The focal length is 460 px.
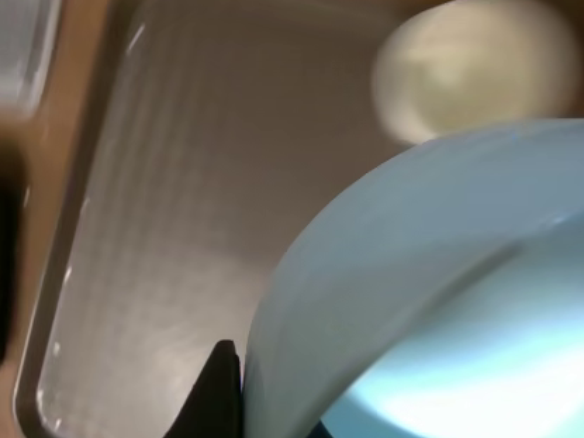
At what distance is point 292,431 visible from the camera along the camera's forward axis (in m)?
0.062

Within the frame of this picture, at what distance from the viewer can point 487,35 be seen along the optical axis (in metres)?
0.249

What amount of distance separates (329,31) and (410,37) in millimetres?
97

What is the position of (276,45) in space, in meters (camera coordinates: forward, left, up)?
(0.332, 0.012, 0.126)

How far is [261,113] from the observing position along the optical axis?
1.102 feet

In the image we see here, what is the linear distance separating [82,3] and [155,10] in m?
0.063

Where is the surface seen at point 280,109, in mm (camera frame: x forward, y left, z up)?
(335, 9, 80)

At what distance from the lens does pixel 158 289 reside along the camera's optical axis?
0.351 meters

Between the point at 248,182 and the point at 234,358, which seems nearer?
the point at 234,358

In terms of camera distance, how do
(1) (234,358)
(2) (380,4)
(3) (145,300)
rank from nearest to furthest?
1. (1) (234,358)
2. (2) (380,4)
3. (3) (145,300)

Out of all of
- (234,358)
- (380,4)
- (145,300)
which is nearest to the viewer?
(234,358)

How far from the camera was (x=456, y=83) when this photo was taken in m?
0.254

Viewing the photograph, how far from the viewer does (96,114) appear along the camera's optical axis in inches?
13.56

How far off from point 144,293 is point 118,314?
29 mm

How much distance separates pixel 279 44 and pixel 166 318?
22.6cm

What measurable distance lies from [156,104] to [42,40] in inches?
4.41

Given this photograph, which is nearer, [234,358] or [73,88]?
[234,358]

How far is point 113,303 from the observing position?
355 mm

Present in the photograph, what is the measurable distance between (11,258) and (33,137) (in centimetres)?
10.2

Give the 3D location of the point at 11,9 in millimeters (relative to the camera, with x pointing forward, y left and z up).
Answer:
(344, 229, 172)

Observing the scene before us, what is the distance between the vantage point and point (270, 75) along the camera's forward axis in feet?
1.094

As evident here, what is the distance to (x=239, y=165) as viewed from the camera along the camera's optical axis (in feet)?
1.114
